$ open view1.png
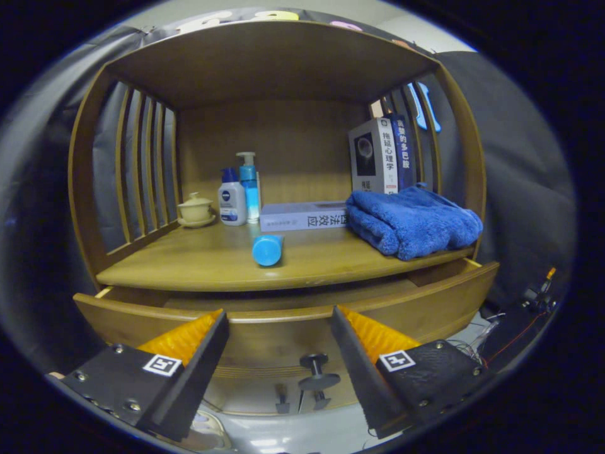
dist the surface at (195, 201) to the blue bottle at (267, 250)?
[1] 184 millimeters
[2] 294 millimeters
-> 2
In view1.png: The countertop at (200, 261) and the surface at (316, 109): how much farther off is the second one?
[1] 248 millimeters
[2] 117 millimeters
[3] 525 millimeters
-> 1
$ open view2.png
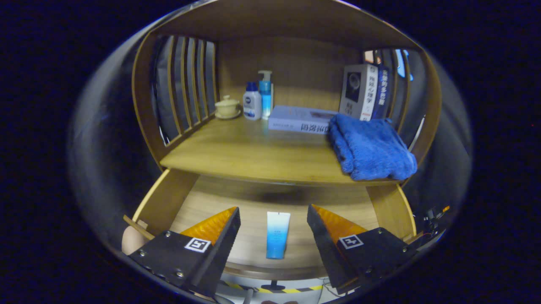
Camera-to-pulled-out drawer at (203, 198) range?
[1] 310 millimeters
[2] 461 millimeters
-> 1
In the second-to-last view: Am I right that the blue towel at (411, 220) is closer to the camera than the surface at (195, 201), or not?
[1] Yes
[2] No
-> 1
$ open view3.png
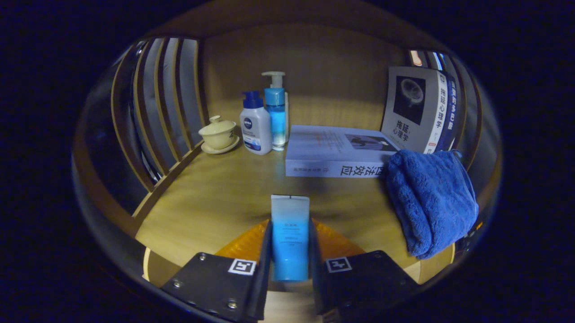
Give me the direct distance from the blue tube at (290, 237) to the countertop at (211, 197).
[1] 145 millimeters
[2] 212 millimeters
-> 1
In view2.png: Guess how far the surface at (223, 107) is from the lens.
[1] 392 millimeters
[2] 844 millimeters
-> 1
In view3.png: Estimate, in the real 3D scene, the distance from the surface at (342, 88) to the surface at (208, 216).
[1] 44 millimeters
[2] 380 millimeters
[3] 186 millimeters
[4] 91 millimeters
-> 2
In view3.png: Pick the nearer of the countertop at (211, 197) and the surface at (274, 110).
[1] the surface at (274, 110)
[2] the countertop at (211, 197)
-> 2
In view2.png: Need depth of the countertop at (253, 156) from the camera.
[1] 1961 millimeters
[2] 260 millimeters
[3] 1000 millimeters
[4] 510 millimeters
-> 2
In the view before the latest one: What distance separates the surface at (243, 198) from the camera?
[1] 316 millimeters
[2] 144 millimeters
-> 1
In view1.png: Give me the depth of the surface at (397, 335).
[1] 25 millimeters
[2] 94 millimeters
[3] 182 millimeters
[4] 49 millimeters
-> 2
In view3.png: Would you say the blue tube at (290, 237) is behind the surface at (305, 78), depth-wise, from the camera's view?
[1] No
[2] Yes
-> 1
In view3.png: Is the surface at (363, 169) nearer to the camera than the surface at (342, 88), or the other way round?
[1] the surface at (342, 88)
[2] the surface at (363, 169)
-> 2
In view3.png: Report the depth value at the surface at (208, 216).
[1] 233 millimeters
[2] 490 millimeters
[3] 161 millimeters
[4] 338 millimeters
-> 3
